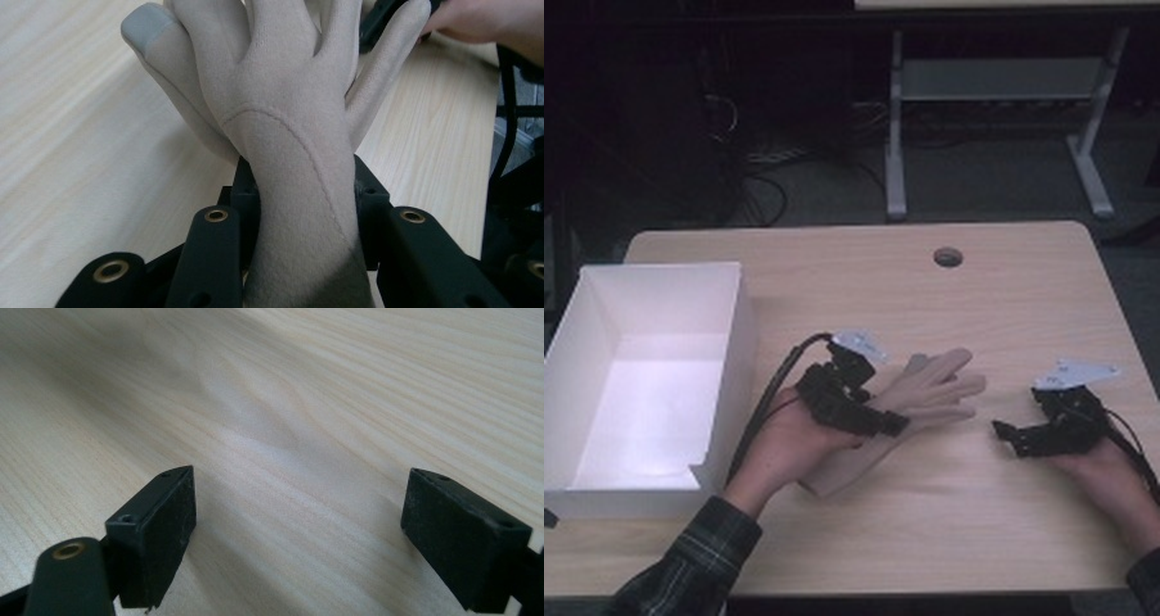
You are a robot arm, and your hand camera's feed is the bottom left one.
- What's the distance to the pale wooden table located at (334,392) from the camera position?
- around 0.137 meters
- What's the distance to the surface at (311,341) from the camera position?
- around 0.154 meters
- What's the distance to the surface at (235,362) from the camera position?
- around 0.146 meters
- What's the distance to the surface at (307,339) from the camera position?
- around 0.154 meters
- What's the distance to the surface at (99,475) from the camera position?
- around 0.116 meters
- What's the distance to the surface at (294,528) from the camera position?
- around 0.106 meters
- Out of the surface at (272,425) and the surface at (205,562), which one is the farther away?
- the surface at (272,425)
